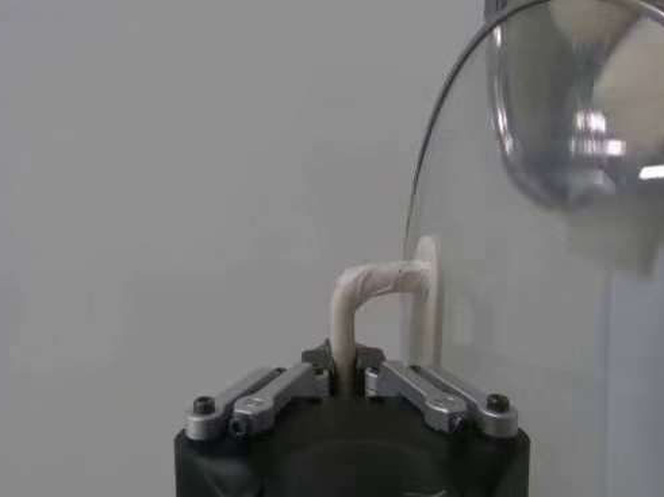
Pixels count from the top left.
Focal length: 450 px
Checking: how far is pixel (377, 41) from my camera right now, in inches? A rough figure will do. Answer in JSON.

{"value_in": 23}

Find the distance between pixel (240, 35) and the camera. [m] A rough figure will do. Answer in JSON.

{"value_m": 0.57}

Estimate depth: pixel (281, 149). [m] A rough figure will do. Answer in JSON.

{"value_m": 0.57}

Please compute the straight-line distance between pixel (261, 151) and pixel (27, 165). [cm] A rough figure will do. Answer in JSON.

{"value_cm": 30}

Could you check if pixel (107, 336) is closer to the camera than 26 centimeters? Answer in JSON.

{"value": false}

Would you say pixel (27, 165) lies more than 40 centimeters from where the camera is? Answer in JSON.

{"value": true}

